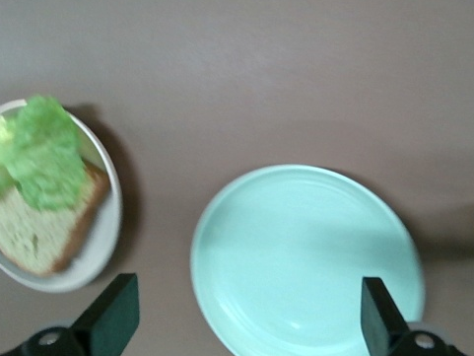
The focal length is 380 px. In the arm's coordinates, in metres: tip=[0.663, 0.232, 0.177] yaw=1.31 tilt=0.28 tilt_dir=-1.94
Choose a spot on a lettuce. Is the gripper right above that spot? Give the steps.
Lettuce: at (27, 151)
Spot straight below the gripper: (317, 198)
Gap right in the image ≈ -0.274 m
Gap up in the image ≈ 0.040 m
Image right, in the arm's axes = (cos(yaw), sin(yaw)) = (cos(1.31), sin(1.31)) = (0.258, 0.966)
Image up, in the arm's axes = (-sin(yaw), cos(yaw)) = (-0.966, 0.258)
Move = gap right * image right + gap up * image up = -0.274 * (0.258, 0.966) + 0.040 * (-0.966, 0.258) = (-0.109, -0.254) m
Target = tip + move = (0.663, 0.232) + (-0.109, -0.254) = (0.554, -0.022) m
Distance to move = sqrt((-0.109)^2 + (-0.254)^2) = 0.276 m
Lined up (within 0.02 m)? 0.276 >= 0.02, so no
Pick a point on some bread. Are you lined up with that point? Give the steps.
Bread: at (40, 242)
Spot straight below the gripper: (317, 198)
Gap right in the image ≈ -0.291 m
Gap up in the image ≈ -0.059 m
Image right, in the arm's axes = (cos(yaw), sin(yaw)) = (cos(1.31), sin(1.31)) = (0.258, 0.966)
Image up, in the arm's axes = (-sin(yaw), cos(yaw)) = (-0.966, 0.258)
Move = gap right * image right + gap up * image up = -0.291 * (0.258, 0.966) + (-0.059) * (-0.966, 0.258) = (-0.018, -0.296) m
Target = tip + move = (0.663, 0.232) + (-0.018, -0.296) = (0.645, -0.064) m
Distance to move = sqrt((-0.018)^2 + (-0.296)^2) = 0.297 m
Lined up (within 0.02 m)? 0.297 >= 0.02, so no
